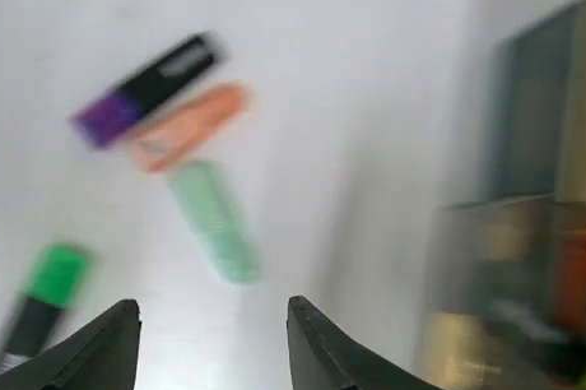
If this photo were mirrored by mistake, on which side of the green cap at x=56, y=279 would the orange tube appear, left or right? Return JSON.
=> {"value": "left"}
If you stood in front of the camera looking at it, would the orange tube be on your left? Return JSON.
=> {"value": "no"}
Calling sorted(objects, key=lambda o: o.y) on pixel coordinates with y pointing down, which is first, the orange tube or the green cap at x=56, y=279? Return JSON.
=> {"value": "the orange tube"}
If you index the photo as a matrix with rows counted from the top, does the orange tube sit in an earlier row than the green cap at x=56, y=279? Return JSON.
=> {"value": "yes"}
